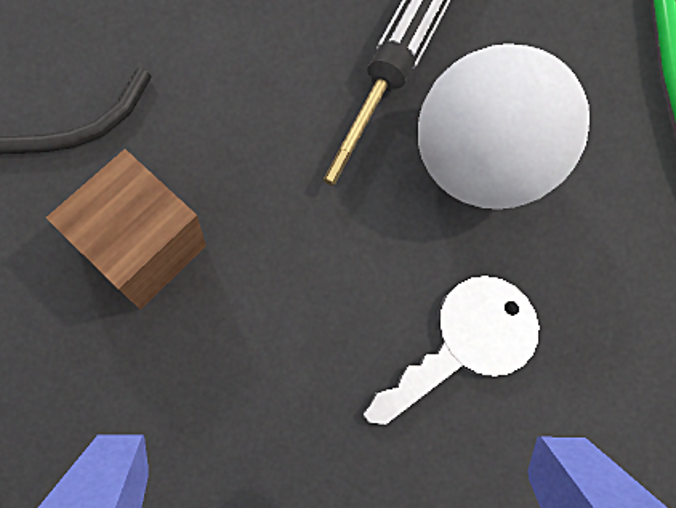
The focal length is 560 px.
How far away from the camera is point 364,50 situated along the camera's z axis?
171mm

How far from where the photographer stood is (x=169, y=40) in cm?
16.3

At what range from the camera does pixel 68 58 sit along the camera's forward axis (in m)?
0.157

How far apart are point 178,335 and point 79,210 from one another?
0.040 meters

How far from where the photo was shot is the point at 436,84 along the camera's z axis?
5.55 inches

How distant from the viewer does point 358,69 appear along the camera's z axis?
0.553 feet

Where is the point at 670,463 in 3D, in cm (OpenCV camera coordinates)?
(8.2, 5.2, 14.8)

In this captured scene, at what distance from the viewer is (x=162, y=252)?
12.3 centimetres

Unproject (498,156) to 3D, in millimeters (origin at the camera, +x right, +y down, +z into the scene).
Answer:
(35, -22, 129)

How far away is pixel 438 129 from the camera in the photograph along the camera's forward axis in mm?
135

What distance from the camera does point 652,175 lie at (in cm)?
17.2
